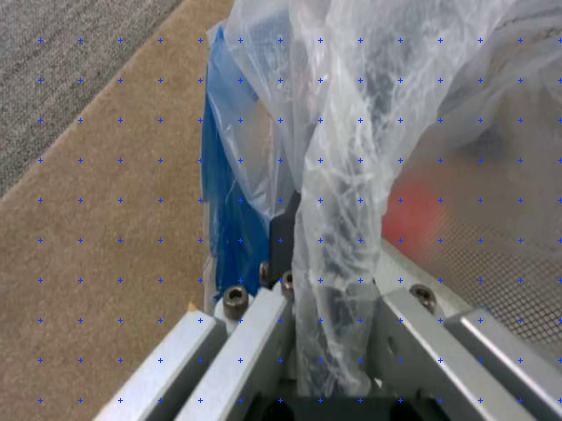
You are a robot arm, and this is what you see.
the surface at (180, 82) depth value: 49.1 cm.
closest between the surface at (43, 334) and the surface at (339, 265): The surface at (339, 265).
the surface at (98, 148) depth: 42.1 cm.
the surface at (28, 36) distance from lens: 44.1 cm.
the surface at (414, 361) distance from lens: 7.7 cm.
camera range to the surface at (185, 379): 7.1 cm.
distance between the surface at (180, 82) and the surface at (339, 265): 48.0 cm.
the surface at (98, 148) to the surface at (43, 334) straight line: 20.0 cm.
